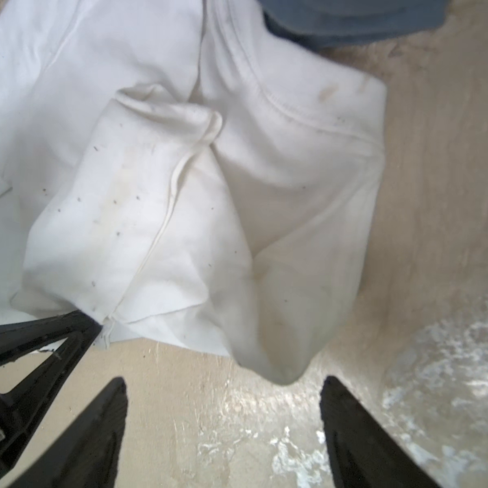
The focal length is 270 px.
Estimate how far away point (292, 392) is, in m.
0.136
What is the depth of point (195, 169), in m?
0.128
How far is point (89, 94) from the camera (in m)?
0.181
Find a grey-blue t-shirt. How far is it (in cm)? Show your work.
Position in the image: (344, 16)
Endpoints: (266, 25), (441, 25)
Span in the image = 441 - 266 = 175 px
Actual span: about 6.7 cm
Depth = focal length * actual span / span in the image = 270 * 6.7 / 175 = 10.3 cm
